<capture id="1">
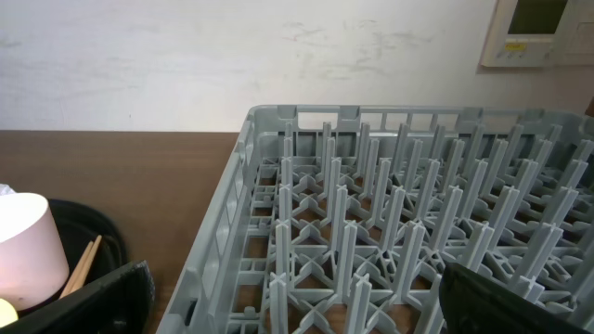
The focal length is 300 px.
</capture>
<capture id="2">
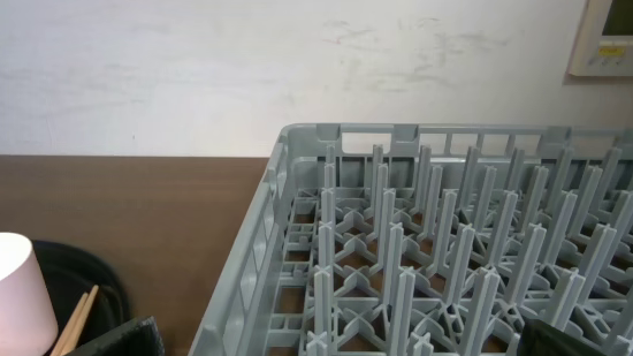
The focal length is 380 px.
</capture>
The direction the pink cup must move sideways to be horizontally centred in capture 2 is right.
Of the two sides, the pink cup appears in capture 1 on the left.
